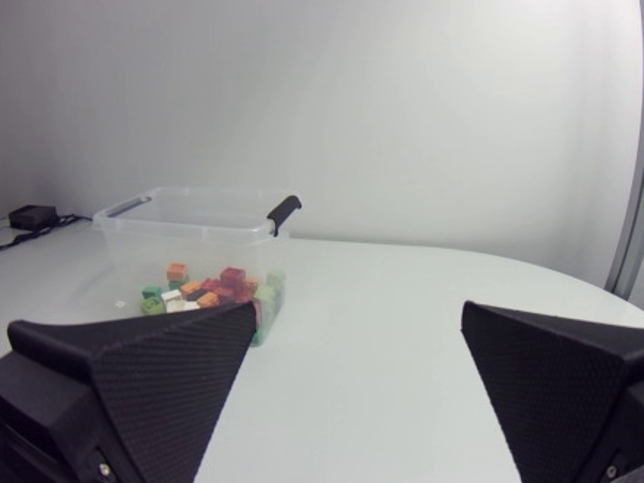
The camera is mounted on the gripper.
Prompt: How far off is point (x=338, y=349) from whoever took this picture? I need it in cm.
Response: 43.8 cm

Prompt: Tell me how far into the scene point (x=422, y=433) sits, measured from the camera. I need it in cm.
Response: 29.6 cm

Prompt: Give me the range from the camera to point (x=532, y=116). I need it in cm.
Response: 61.7 cm

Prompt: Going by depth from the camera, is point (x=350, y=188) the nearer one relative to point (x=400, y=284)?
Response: No

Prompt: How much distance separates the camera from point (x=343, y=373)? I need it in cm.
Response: 39.2 cm

